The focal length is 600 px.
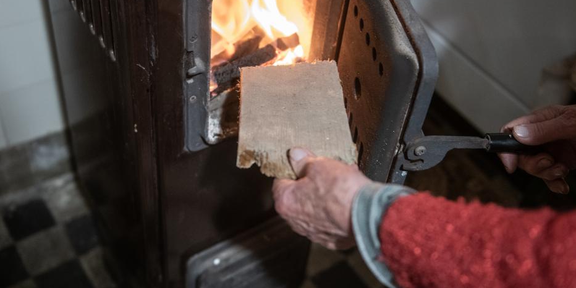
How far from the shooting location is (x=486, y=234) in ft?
2.15

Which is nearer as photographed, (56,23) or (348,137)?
(348,137)

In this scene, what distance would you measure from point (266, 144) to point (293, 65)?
0.59 feet

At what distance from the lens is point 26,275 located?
1.55 metres

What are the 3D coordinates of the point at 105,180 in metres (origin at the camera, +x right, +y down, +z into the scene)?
(-0.41, 0.08, 1.33)

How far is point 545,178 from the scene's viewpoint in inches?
38.9

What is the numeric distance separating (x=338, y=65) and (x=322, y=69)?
135mm

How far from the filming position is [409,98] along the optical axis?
2.57 feet

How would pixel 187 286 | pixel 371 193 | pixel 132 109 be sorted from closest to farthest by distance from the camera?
1. pixel 371 193
2. pixel 132 109
3. pixel 187 286

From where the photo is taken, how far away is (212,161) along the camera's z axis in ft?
3.61

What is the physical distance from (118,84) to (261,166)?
0.31 meters

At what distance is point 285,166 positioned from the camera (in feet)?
2.61

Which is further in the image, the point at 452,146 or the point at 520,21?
the point at 520,21

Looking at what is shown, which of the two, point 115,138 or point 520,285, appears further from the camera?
point 115,138

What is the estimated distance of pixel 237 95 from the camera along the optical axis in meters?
1.08

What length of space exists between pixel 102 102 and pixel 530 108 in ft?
3.66

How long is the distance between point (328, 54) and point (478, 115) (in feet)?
2.85

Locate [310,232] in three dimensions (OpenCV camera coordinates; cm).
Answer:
(3, 12, 83)

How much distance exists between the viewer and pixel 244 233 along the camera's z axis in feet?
4.37

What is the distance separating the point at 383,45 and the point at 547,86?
2.99ft

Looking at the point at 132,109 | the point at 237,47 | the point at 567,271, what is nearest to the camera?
the point at 567,271

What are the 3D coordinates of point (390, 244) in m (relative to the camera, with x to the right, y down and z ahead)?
(0.12, 0.11, 0.69)

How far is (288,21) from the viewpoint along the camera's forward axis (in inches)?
46.3
